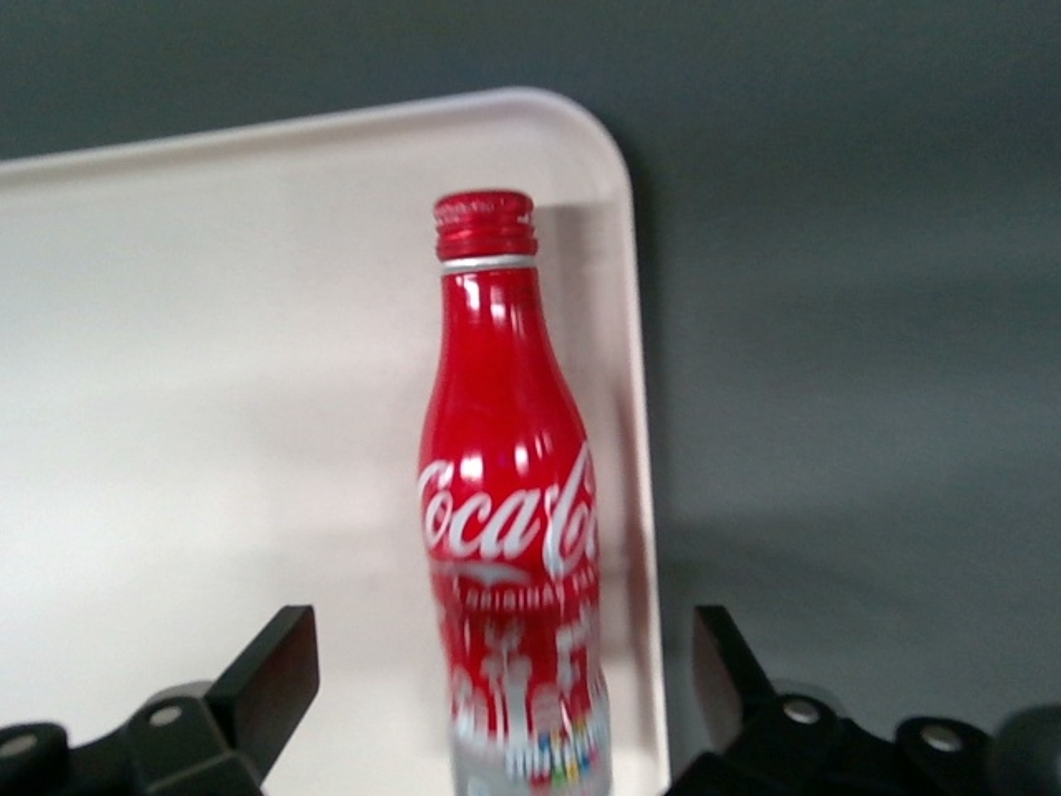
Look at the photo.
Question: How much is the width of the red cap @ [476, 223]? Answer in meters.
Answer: 0.018 metres

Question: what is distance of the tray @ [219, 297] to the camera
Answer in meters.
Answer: 0.224 metres

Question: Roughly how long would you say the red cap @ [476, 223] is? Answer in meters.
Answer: 0.026 metres

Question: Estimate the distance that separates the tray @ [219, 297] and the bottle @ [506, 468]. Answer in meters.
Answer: 0.129 metres

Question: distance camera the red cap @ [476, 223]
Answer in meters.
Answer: 0.170 metres

